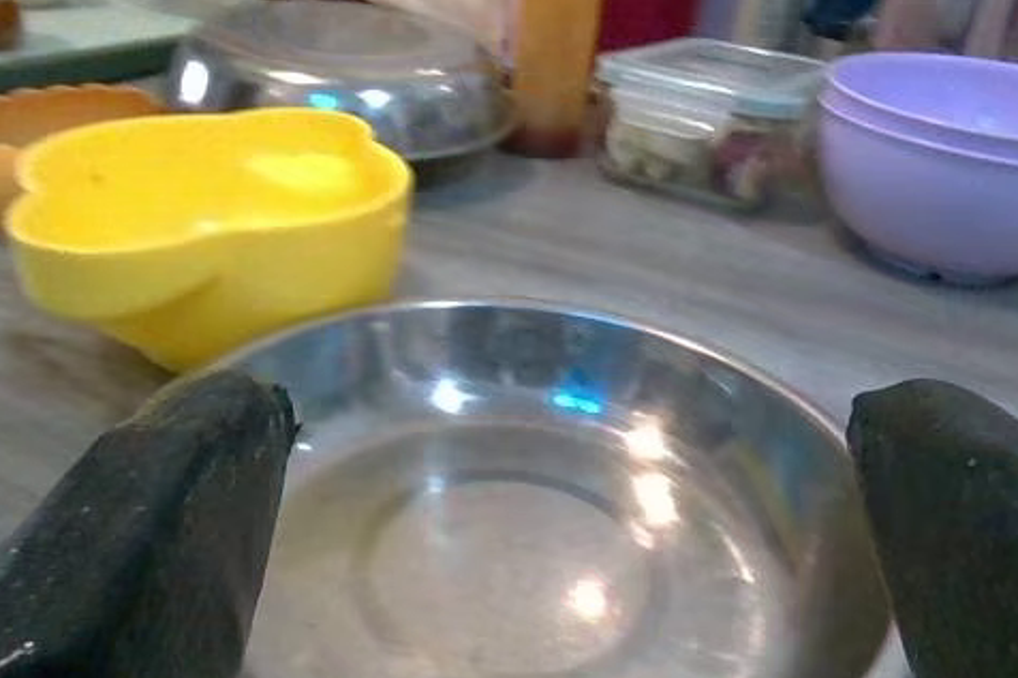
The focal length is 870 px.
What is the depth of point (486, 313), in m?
0.243
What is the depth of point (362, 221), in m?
0.231
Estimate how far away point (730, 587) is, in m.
0.193
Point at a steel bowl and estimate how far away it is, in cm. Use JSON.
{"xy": [420, 71], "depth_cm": 40.3}
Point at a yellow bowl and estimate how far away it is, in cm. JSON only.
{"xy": [120, 195], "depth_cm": 27.0}
